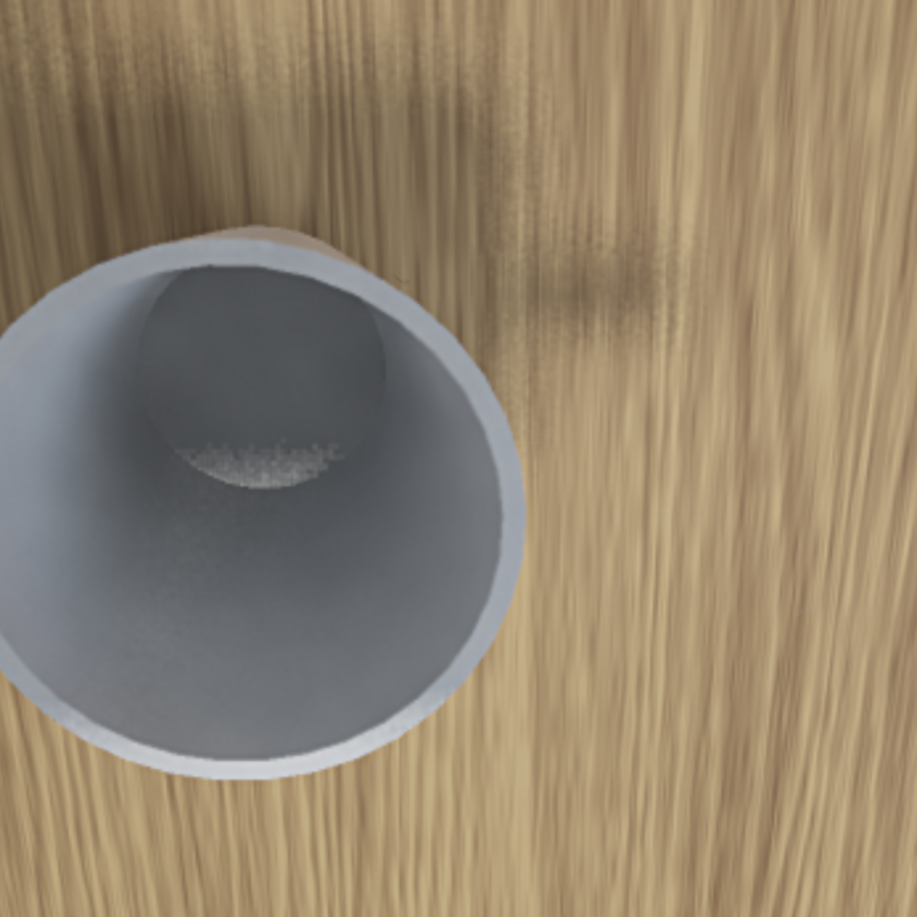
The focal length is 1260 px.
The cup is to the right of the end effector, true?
No
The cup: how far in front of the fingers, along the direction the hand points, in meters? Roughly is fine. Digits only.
0.13
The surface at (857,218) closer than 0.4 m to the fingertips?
Yes
